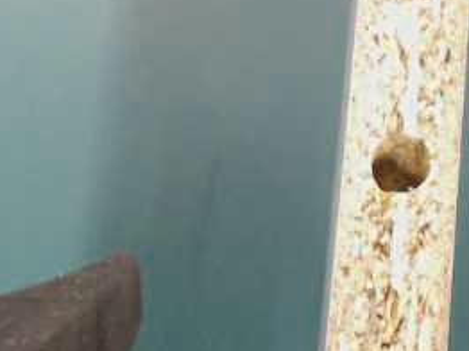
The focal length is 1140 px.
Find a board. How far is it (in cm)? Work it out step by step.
Pixel: (407, 120)
Opposite edges: (342, 128), (460, 139)
Size in pixels = sqrt((460 - 342)^2 + (139 - 128)^2) = 119 px
Actual size ≈ 1.5 cm
Distance from the camera = focal length * actual size / size in pixels = 1140 * 1.5 / 119 = 14.4 cm
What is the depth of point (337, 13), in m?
0.21
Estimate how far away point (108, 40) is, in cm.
20.3
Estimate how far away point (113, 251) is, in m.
0.19
